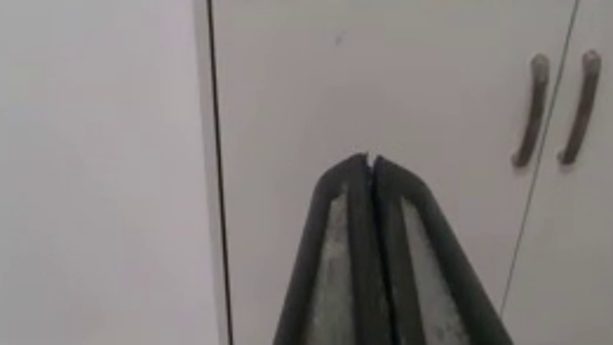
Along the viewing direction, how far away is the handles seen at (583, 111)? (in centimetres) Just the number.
49.9

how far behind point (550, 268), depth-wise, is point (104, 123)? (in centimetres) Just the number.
16.9

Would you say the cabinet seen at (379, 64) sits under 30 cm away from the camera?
no

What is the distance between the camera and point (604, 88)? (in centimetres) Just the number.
49.6

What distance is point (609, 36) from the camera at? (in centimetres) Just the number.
47.5

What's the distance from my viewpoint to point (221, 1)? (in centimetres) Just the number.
43.1

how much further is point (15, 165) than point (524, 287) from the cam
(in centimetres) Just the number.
17.7

